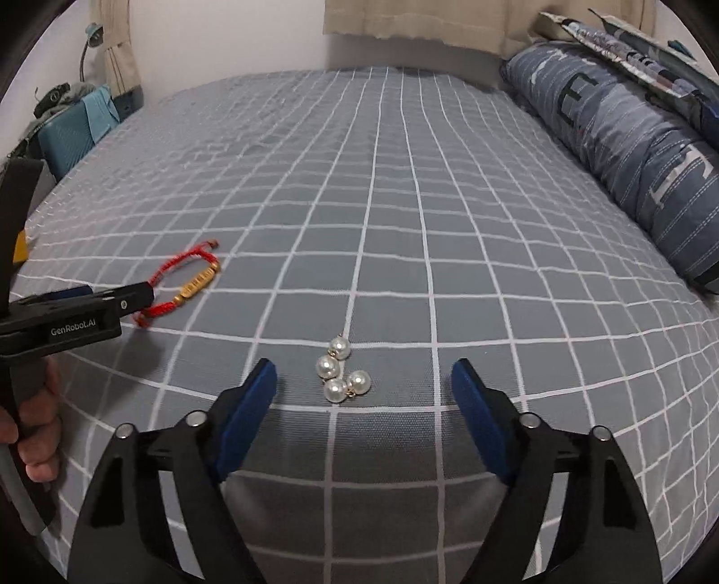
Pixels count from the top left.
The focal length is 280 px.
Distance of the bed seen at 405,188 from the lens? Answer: Approximately 27.9 centimeters
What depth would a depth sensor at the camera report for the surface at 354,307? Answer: Approximately 16.5 centimeters
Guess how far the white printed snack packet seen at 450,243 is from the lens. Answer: There isn't a white printed snack packet in this view.
